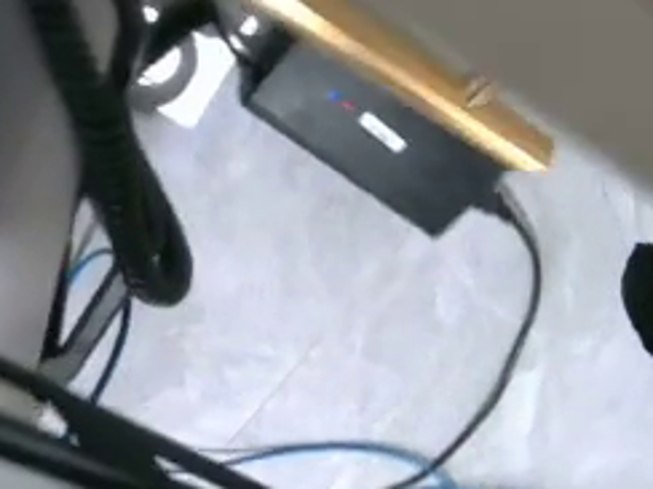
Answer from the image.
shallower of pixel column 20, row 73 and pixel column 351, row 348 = pixel column 20, row 73
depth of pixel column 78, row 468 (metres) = 0.27
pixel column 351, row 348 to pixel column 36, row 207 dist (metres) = 0.46
